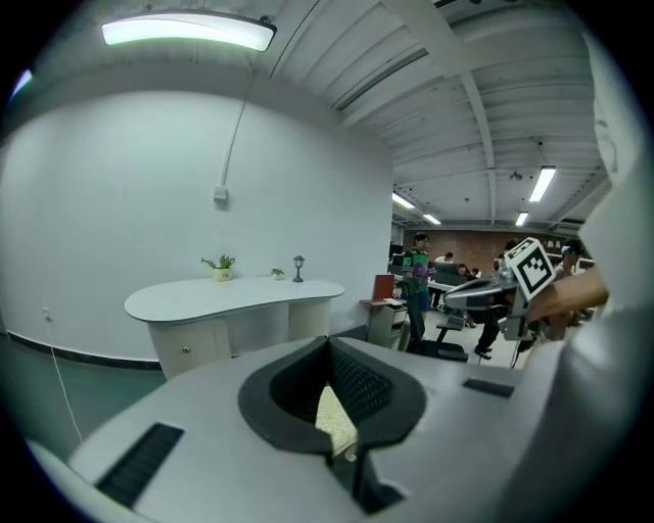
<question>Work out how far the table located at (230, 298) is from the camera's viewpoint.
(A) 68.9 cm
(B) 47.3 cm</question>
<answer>(A) 68.9 cm</answer>
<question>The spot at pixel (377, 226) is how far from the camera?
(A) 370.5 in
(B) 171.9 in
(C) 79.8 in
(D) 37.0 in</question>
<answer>(C) 79.8 in</answer>
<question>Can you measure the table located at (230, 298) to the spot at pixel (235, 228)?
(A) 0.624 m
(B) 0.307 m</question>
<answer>(A) 0.624 m</answer>
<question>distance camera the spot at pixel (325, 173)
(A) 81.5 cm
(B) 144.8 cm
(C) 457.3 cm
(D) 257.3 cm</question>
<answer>(B) 144.8 cm</answer>
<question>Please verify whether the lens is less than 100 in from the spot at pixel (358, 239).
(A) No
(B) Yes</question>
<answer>(B) Yes</answer>
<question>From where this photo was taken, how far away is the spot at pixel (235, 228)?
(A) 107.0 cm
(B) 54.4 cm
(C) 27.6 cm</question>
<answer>(A) 107.0 cm</answer>
